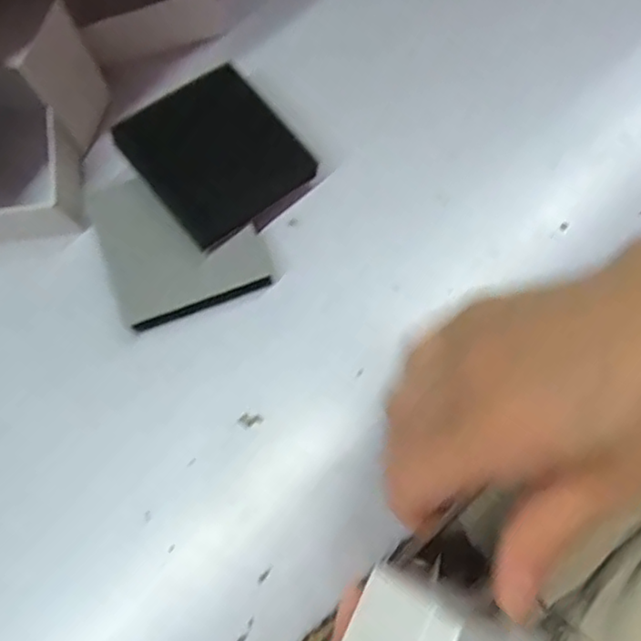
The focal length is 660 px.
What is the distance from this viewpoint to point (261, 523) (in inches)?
10.59

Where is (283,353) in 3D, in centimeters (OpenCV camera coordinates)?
(-1.6, 1.4, 28.5)

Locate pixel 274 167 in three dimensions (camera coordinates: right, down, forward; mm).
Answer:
(-20, -67, 289)

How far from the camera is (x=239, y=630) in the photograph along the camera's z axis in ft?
0.845

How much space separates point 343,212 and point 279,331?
0.064 m

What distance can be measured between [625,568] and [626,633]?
31 mm

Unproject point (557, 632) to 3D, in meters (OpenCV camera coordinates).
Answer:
(0.110, 0.144, 0.304)

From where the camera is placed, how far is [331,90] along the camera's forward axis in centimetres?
31.3

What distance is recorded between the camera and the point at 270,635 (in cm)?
25.7

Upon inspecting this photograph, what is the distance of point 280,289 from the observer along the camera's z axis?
291 millimetres

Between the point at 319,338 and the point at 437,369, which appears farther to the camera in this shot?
the point at 319,338

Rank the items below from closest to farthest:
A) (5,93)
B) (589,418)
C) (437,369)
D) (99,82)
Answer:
(589,418), (437,369), (5,93), (99,82)

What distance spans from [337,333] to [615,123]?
167 mm

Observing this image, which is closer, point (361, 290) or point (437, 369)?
point (437, 369)

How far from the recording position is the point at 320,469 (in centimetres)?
27.1

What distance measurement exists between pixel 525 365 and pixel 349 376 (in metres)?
0.099

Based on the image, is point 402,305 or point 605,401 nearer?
point 605,401

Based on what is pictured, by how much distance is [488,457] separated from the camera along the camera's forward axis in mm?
197

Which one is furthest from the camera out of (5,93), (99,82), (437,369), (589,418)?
(99,82)

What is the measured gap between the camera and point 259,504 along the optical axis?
0.888 ft

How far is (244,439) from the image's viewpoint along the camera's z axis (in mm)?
277

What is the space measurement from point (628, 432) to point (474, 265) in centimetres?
12.4

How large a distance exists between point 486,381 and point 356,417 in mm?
85
